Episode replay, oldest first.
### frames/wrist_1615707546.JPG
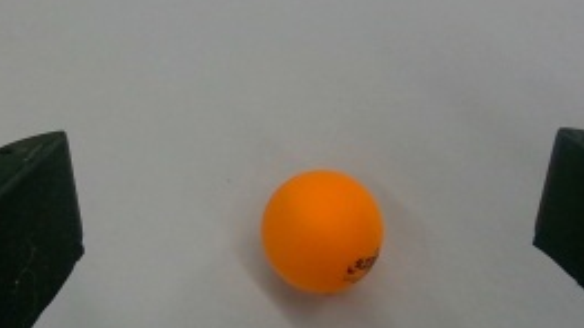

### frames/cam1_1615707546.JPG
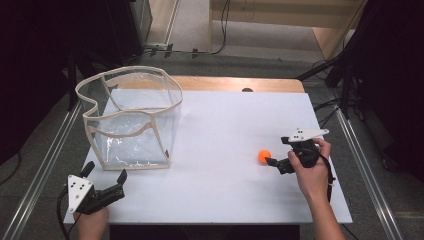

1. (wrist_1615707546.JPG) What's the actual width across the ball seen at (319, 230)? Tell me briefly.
My estimate is 3.9 centimeters.
